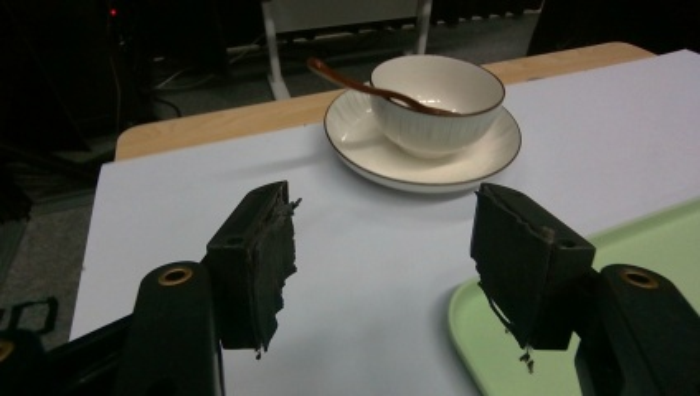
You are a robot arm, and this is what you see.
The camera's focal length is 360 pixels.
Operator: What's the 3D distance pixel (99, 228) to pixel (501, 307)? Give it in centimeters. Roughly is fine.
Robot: 31 cm
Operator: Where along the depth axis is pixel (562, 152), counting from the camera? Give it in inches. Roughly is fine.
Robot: 14 in
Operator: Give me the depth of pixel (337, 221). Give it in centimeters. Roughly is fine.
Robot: 29 cm
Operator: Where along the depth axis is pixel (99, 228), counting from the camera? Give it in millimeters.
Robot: 283 mm
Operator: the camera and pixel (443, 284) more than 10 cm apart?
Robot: yes
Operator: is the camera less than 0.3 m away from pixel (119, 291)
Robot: yes
